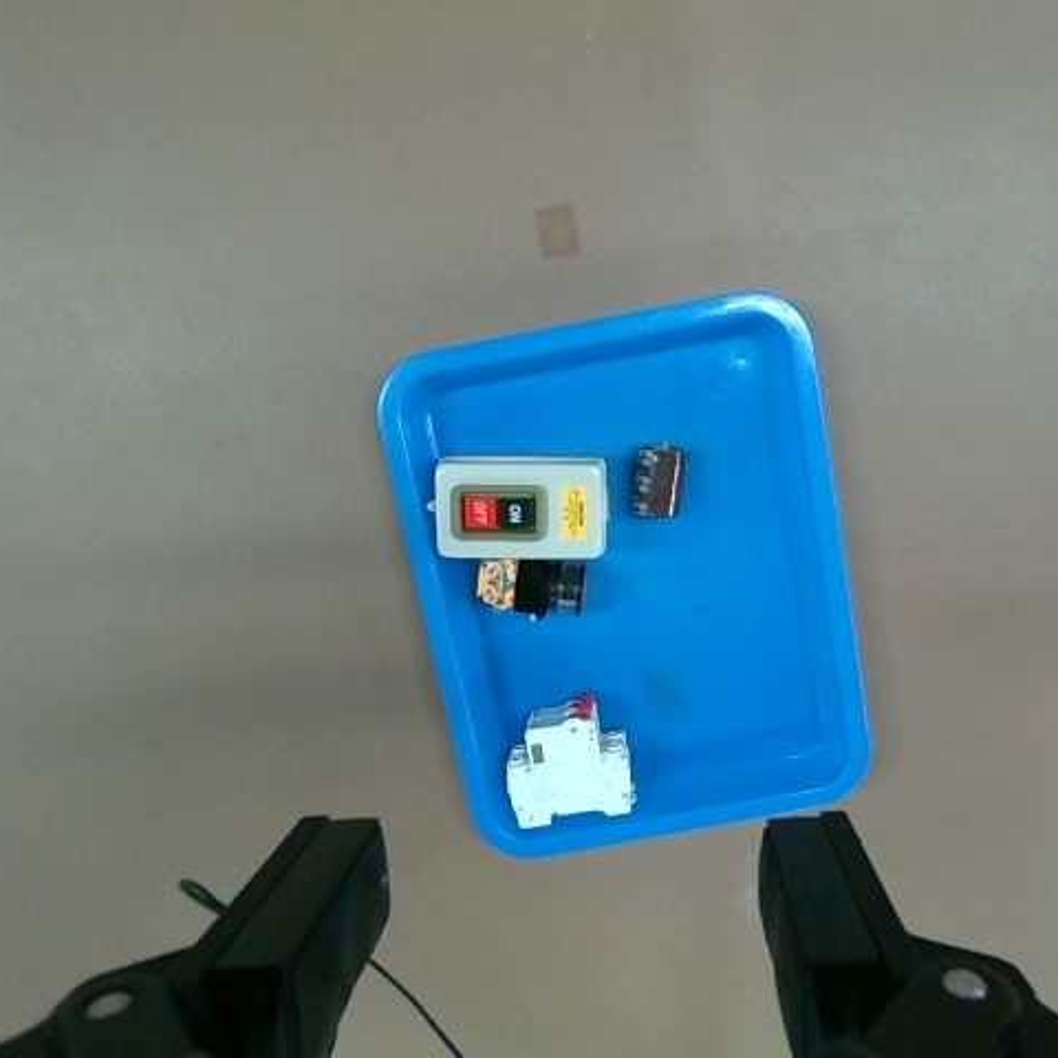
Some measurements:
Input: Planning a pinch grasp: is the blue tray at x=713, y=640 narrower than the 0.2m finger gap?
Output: Nope
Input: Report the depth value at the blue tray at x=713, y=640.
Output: 56.7cm
